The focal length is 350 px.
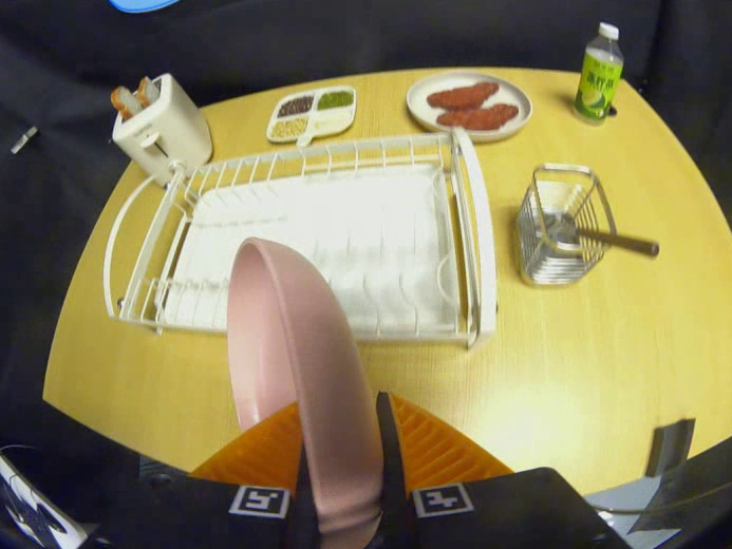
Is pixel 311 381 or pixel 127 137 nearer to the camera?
pixel 311 381

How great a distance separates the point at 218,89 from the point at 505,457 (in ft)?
3.104

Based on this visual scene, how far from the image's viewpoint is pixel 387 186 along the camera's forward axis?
1.456ft

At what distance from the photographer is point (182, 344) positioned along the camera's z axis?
0.396m

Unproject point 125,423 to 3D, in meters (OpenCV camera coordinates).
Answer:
(-0.331, 0.245, 0.352)

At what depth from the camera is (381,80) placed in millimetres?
583

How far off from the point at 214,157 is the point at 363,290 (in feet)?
1.398

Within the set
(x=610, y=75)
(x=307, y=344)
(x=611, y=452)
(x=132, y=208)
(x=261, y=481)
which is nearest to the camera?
(x=261, y=481)

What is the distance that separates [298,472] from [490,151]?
1.637 ft

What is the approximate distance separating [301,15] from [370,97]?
27.1cm

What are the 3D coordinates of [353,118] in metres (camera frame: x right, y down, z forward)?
(-0.020, -0.301, 0.529)

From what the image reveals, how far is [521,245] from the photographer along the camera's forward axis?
14.26 inches

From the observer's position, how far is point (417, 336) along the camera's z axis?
12.89 inches

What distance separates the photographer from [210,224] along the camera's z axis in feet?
1.550

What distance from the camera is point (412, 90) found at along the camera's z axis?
0.507 meters

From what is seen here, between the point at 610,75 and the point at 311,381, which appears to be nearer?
the point at 311,381

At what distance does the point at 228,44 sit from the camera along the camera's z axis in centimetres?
54.6

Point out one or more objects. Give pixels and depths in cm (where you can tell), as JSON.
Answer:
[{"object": "pink plate", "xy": [294, 362]}, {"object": "basket", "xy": [563, 230], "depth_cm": 36.1}, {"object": "spoon", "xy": [611, 239], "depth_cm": 24.1}, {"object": "dish rack", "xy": [315, 235], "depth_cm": 42.7}]
